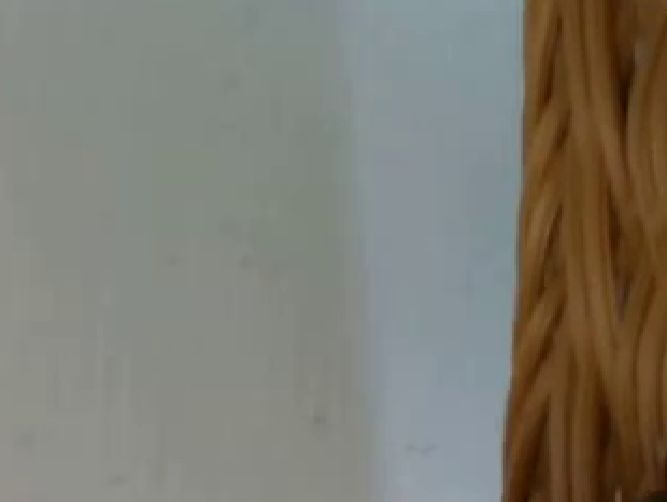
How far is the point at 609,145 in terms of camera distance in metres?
0.121

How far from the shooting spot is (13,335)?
24.7 cm

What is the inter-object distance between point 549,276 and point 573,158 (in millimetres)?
12

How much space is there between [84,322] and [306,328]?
0.047 metres

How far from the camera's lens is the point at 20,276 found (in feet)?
0.812

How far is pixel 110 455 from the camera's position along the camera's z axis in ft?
0.833

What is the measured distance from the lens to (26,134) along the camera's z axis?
249mm

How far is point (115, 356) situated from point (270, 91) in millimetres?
62

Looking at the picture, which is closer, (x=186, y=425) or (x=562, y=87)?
(x=562, y=87)

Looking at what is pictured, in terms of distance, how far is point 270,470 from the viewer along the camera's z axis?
0.269m

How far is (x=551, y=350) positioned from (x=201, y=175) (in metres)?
0.144

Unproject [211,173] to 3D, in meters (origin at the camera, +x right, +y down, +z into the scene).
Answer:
(-0.024, -0.016, 0.263)

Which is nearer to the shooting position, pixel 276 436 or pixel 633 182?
pixel 633 182

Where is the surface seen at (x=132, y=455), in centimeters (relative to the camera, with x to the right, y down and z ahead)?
(-3.9, 4.0, 25.6)

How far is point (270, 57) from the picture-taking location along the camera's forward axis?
269mm

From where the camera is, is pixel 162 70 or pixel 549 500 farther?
pixel 162 70

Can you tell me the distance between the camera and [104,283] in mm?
253

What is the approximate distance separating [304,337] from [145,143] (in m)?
0.052

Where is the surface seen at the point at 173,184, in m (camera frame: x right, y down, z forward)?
(-0.032, -0.013, 0.260)

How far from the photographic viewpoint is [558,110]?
126 mm

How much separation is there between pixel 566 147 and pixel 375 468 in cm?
16.5
